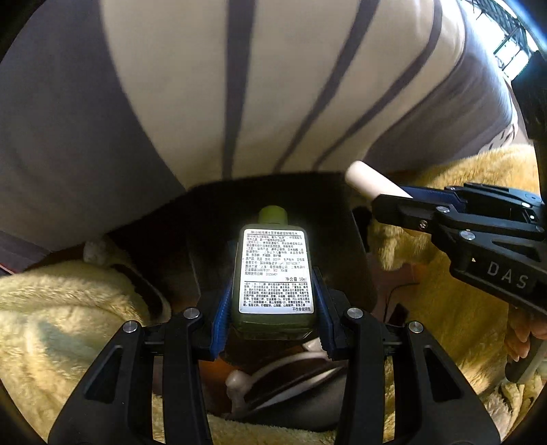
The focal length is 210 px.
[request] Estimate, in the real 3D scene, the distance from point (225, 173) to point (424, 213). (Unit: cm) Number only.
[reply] 16.5
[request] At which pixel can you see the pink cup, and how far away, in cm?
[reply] Not visible
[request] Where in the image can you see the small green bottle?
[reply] (274, 273)
